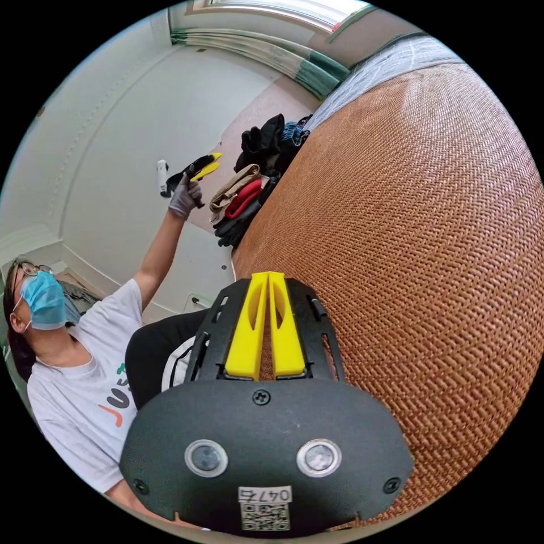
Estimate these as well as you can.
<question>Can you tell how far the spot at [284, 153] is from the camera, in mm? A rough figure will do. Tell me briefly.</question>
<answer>It's roughly 485 millimetres from the lens.</answer>
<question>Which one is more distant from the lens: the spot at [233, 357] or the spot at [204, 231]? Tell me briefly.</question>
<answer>The spot at [204, 231], I'd say.</answer>
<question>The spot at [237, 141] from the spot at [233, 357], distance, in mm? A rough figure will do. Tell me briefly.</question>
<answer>1598 millimetres</answer>
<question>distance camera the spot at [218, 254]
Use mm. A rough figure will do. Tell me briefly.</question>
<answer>Its depth is about 1398 millimetres.</answer>
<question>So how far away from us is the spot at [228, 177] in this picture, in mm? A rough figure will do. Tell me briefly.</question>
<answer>1158 millimetres, roughly.</answer>
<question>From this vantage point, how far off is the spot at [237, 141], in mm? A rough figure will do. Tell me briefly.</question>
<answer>1065 millimetres from the camera.</answer>
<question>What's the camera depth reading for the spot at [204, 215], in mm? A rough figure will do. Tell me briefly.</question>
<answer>Maybe 1247 millimetres.</answer>
